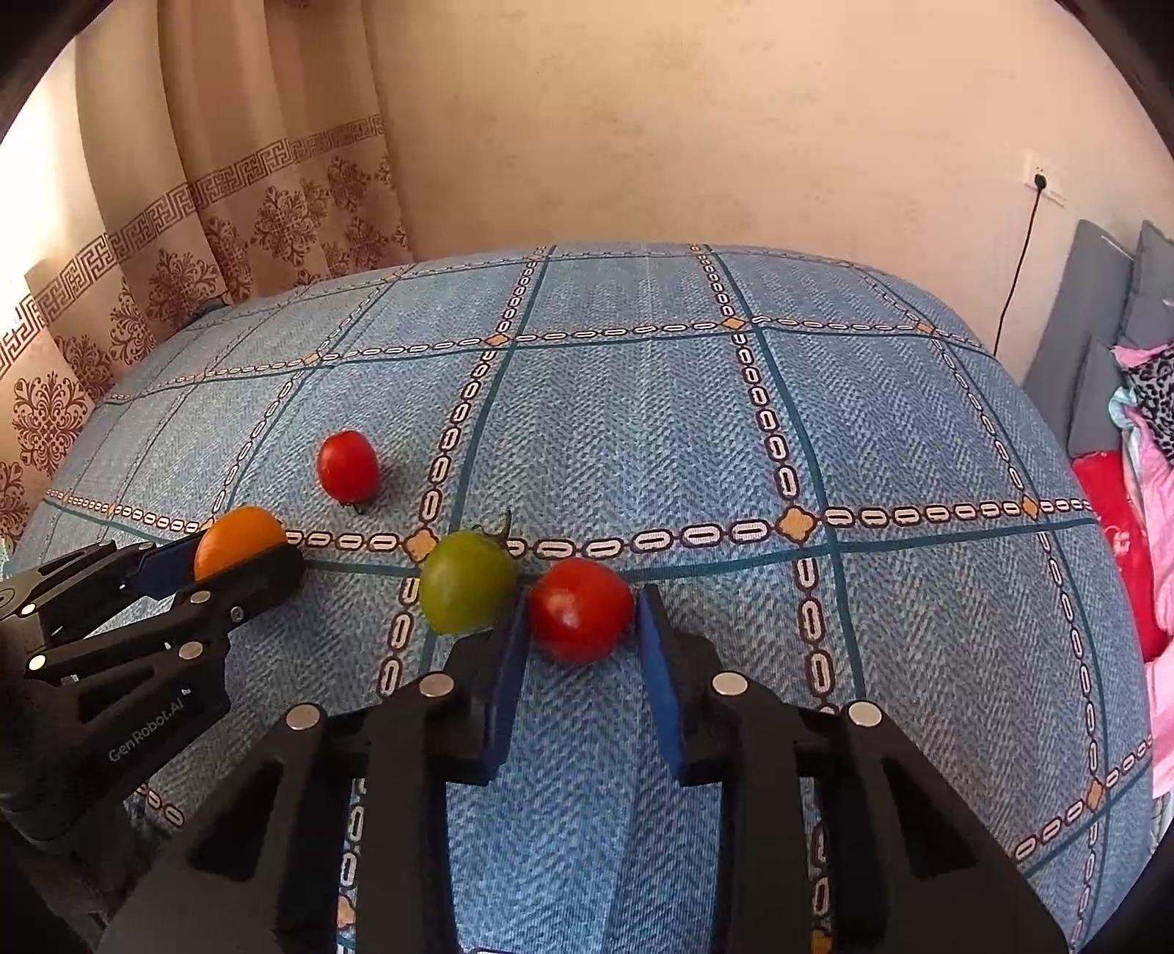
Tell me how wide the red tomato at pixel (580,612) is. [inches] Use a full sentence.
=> The width across the red tomato at pixel (580,612) works out to 1.1in.
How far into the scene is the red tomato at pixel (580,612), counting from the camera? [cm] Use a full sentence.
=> The red tomato at pixel (580,612) has a depth from the camera of 10.8cm.
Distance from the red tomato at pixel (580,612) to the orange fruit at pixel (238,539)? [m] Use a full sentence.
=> The direct distance between the orange fruit at pixel (238,539) and the red tomato at pixel (580,612) works out to 0.119m.
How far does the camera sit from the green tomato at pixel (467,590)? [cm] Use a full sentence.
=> The green tomato at pixel (467,590) is at a depth of 11.5cm.
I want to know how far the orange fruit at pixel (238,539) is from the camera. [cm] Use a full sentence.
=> The camera sees the orange fruit at pixel (238,539) at a depth of 12.2cm.
